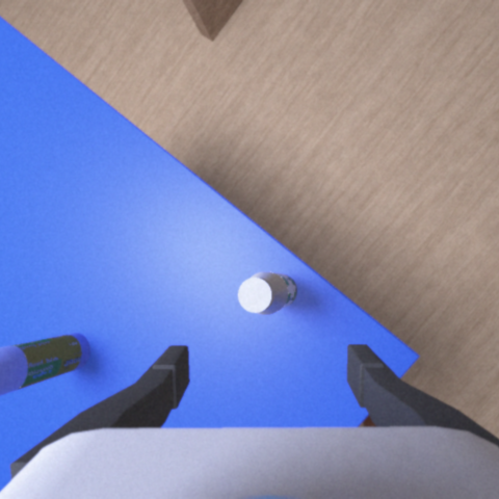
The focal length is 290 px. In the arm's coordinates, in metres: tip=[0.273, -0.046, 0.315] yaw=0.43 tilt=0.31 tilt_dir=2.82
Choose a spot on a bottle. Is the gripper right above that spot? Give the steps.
Bottle: pixel (264, 294)
Where the gripper would land: (310, 310)
Gap right in the picture ≈ -0.029 m
Gap up in the picture ≈ 0.025 m
Picture right, in the arm's axes = (cos(yaw), sin(yaw)) = (cos(0.43), sin(0.43)) = (0.909, 0.417)
Picture up, in the arm's axes = (-sin(yaw), cos(yaw)) = (-0.417, 0.909)
Move = gap right × picture right + gap up × picture up = -0.029 × (0.909, 0.417) + 0.025 × (-0.417, 0.909) = (-0.037, 0.011) m
New position = tip + move = (0.273, -0.046) + (-0.037, 0.011) = (0.236, -0.035) m
Length of the move = √((-0.037)² + 0.011²) = 0.039 m
Lined up (within 0.02 m)? 0.039 ≥ 0.02, so no
